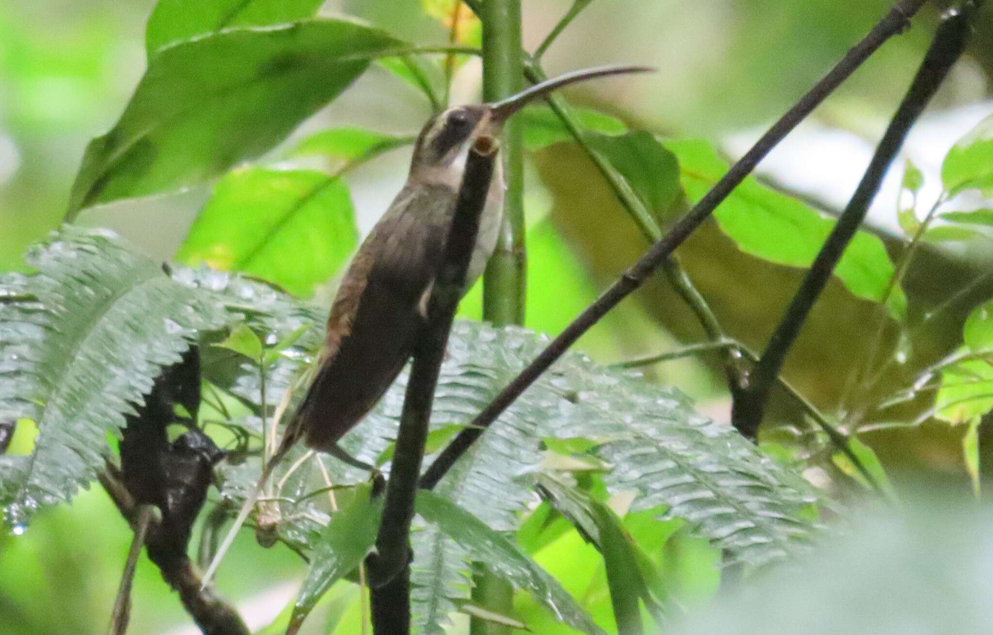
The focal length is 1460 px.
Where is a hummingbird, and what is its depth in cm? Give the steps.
Position in the image: (401, 280)
Edges: (207, 581), (584, 70)
Span in pixels = sqrt((584 - 207)^2 + (581 - 70)^2) = 635 px
Real span ≈ 14.7 cm
Distance = focal length * real span / span in pixels = 1460 * 14.7 / 635 = 33.8 cm
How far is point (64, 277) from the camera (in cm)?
34.1
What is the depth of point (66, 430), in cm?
30.5
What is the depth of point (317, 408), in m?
0.34
